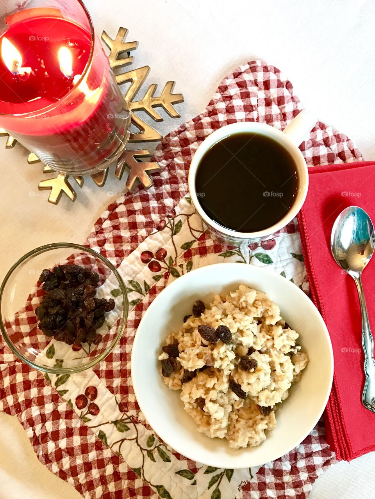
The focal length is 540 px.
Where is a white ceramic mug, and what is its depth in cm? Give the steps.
Position in the image: (286, 142)
Opposite edges: (208, 228), (306, 112)
Span in pixels = sqrt((306 - 208)^2 + (228 - 112)^2) = 152 px
Actual span: about 11.3 cm
Depth = focal length * actual span / span in pixels = 540 * 11.3 / 152 = 40.1 cm
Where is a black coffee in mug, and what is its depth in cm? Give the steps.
Position in the image: (247, 182)
Opposite edges: (196, 191), (296, 173)
Span in pixels = sqrt((296 - 196)^2 + (191 - 173)^2) = 102 px
Actual span: about 7.7 cm
Depth = focal length * actual span / span in pixels = 540 * 7.7 / 102 = 40.8 cm
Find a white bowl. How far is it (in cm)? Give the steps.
Position in the image: (170, 402)
Opposite edges: (134, 339), (329, 391)
Span in pixels = sqrt((329 - 134)^2 + (391 - 339)^2) = 202 px
Actual span: about 15.1 cm
Depth = focal length * actual span / span in pixels = 540 * 15.1 / 202 = 40.4 cm
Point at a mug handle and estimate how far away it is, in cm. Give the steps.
Position in the image: (300, 126)
Opposite edges: (290, 138), (310, 114)
Span in pixels = sqrt((310 - 290)^2 + (138 - 114)^2) = 31 px
Actual span: about 2.4 cm
Depth = focal length * actual span / span in pixels = 540 * 2.4 / 31 = 41.8 cm
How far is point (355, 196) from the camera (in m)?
0.45
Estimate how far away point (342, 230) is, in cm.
44.1
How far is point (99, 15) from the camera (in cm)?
48.0
